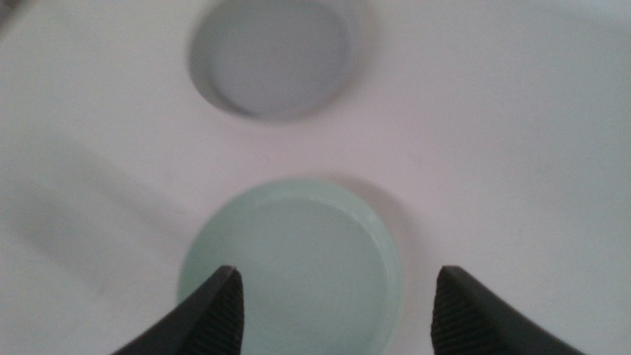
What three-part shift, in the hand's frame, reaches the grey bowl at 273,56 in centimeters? I can touch the grey bowl at 273,56 with my fingertips by moving 5.2 cm to the left, 3.1 cm up and 39.6 cm forward.
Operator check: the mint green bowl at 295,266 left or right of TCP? To line up with the mint green bowl at 295,266, the gripper must shift left.
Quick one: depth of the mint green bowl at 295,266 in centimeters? The mint green bowl at 295,266 appears at a camera distance of 37.3 cm.
